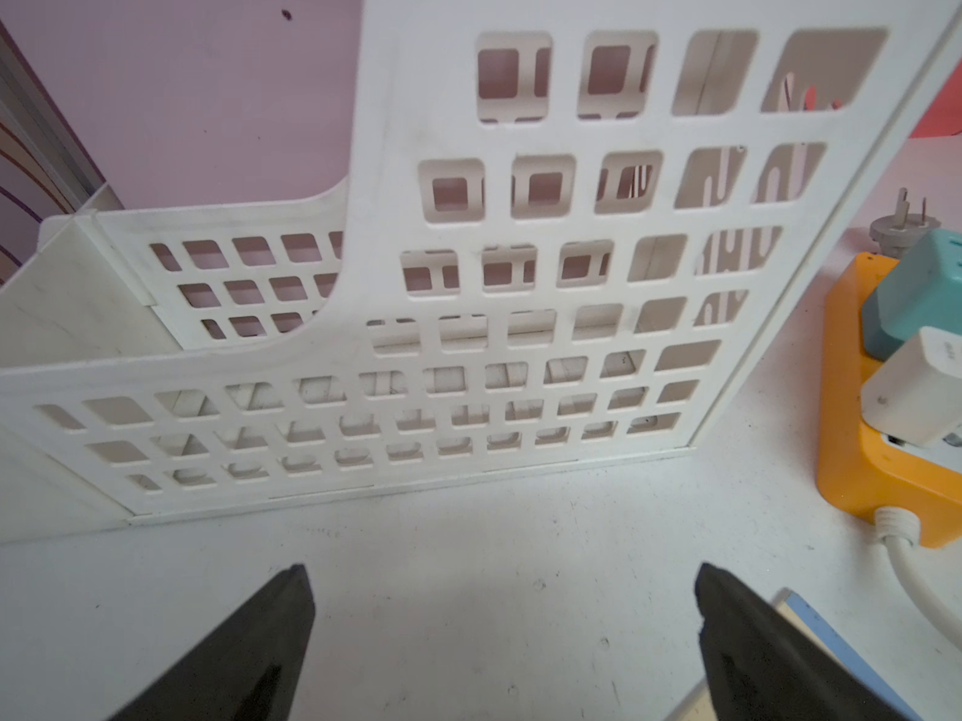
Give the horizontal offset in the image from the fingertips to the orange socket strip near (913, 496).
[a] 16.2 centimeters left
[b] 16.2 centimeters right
[b]

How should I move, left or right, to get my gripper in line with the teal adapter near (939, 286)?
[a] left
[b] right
[b]

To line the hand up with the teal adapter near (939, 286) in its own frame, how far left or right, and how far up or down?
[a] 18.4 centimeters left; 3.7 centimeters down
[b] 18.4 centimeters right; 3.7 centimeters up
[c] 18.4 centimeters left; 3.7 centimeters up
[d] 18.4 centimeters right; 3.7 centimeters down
[b]

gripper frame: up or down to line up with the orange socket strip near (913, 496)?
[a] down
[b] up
[a]

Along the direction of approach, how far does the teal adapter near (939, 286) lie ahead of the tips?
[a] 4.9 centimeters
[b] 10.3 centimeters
[b]

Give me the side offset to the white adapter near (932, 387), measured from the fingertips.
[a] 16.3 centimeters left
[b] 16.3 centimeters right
[b]

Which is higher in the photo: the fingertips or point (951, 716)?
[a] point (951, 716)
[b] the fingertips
[b]

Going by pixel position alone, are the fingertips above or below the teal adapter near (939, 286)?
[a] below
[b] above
[a]

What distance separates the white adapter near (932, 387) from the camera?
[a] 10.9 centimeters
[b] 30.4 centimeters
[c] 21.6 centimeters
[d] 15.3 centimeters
[d]

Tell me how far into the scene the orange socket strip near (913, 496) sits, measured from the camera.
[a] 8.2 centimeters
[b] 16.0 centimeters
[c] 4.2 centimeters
[b]

